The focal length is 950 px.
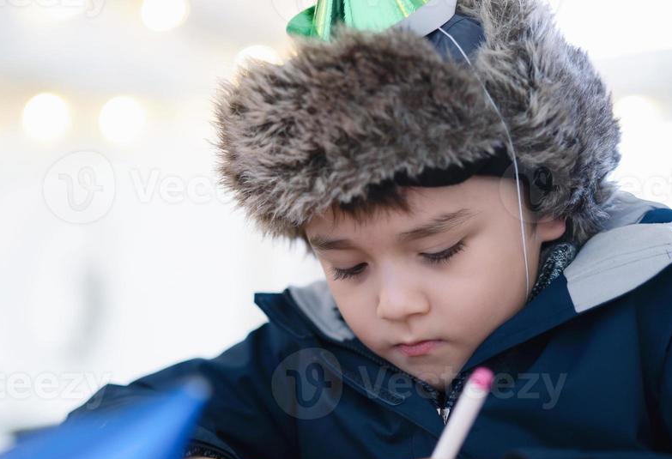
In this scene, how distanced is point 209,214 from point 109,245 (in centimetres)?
31

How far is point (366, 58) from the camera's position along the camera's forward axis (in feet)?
2.83

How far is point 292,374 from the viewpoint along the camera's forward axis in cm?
106

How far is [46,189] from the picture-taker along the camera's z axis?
280cm

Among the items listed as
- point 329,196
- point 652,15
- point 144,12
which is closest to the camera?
point 329,196

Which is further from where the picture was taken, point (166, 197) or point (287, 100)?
point (166, 197)

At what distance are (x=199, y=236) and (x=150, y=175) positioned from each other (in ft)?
0.77

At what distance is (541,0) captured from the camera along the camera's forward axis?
1.02m

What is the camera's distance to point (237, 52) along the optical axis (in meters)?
2.71

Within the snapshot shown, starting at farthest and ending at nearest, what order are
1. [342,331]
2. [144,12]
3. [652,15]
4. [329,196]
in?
[144,12] → [652,15] → [342,331] → [329,196]

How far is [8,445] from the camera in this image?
0.48 meters

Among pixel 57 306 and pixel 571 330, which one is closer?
pixel 571 330

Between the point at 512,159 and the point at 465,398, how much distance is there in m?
0.35

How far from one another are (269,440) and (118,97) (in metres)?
1.96

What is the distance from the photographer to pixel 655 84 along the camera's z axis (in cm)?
218

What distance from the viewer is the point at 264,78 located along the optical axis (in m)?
0.92

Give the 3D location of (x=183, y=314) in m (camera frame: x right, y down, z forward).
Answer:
(-0.46, 0.25, 2.85)

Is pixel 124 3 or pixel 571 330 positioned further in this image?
pixel 124 3

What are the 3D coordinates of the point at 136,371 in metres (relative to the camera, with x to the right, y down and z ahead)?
(-0.58, 0.41, 2.79)

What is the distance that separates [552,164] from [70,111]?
7.18 feet

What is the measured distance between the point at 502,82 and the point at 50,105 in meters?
2.18

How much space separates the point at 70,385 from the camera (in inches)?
111

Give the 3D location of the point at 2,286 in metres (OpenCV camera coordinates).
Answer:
(-0.98, 0.17, 2.81)
